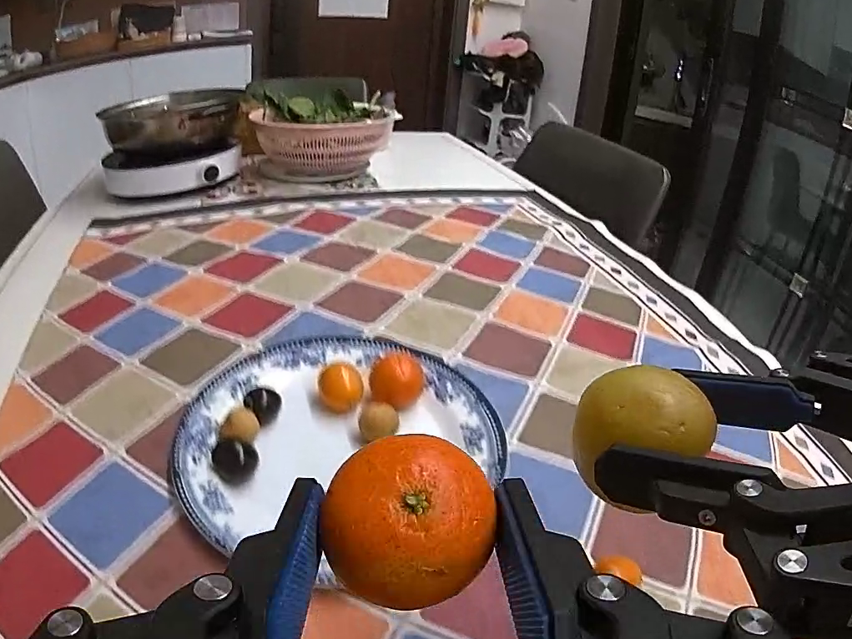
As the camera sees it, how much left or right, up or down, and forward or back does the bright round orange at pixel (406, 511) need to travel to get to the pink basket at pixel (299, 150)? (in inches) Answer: left by 6.6, up by 14.0, forward by 25.0
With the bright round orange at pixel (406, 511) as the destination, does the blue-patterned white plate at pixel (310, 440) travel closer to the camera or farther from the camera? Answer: closer
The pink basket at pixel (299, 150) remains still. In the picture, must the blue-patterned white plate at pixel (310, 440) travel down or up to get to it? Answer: up
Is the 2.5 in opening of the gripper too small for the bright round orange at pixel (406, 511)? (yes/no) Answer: no
